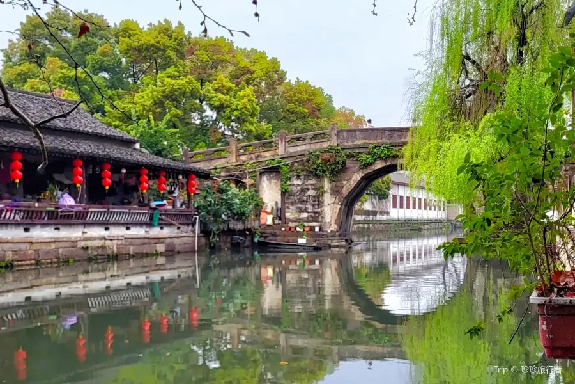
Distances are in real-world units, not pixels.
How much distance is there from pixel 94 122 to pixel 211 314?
11.0 metres

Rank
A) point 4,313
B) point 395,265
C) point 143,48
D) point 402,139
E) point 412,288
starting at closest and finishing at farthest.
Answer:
point 4,313 < point 412,288 < point 395,265 < point 402,139 < point 143,48

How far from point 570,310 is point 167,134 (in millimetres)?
17784

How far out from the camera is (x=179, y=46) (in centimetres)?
2452

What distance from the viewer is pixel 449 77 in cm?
985

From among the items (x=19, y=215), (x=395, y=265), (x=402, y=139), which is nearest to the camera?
(x=19, y=215)

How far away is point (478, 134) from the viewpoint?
8930 millimetres

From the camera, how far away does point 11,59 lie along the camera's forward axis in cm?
2789

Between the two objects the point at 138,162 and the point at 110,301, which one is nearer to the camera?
the point at 110,301

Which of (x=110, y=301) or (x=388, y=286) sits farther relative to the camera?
(x=388, y=286)

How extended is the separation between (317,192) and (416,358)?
14883 mm

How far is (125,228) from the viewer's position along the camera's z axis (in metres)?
14.7

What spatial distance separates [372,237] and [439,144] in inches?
870

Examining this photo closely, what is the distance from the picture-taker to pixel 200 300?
336 inches

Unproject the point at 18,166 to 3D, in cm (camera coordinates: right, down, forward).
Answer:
(-537, -50, 1197)

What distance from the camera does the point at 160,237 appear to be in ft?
51.3

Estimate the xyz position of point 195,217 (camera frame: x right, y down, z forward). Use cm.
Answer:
(-266, 75, 1723)

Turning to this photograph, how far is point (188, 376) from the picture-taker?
477cm

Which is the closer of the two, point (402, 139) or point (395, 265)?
point (395, 265)

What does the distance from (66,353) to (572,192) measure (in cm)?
458

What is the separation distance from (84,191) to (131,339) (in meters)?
8.94

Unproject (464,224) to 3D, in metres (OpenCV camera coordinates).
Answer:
(0.85, 0.15, 2.87)

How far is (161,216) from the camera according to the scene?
1573 centimetres
